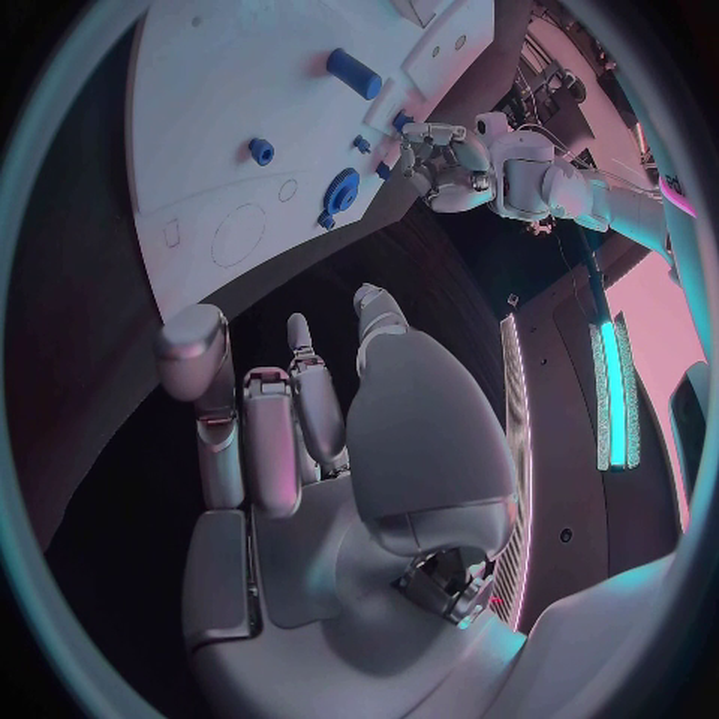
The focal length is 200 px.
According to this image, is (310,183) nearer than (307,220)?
Yes

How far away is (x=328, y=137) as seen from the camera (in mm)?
147

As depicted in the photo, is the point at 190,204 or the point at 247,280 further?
the point at 247,280

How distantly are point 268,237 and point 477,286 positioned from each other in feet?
8.641

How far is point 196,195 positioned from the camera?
94 millimetres

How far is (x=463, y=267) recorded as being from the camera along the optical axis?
2.067 m

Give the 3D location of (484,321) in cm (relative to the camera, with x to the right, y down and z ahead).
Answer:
(157.5, -37.4, 211.9)

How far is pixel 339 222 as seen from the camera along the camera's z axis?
330 mm

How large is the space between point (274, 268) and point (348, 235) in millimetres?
228

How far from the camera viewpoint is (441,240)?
1.899 metres

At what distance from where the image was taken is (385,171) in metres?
0.269

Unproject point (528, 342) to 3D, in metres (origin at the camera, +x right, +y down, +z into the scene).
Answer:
(2.062, -0.168, 1.860)

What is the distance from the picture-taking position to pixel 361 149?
186 mm

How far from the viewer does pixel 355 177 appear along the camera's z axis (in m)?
0.230

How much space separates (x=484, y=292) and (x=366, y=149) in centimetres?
263.5

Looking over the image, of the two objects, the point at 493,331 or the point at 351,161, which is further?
the point at 493,331

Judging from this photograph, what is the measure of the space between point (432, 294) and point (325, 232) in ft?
4.961
